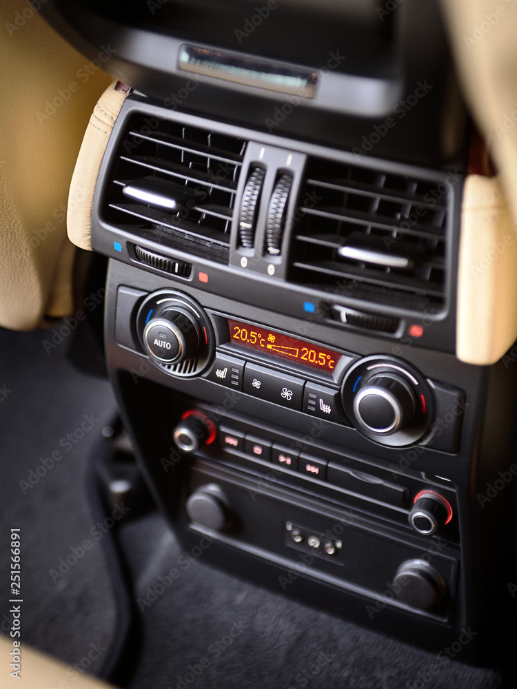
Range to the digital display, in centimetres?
54.0
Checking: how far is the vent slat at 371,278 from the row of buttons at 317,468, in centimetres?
14.8
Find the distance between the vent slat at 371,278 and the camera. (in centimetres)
48.5
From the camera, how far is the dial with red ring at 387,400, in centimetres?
50.2
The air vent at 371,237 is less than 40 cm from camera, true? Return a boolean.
False
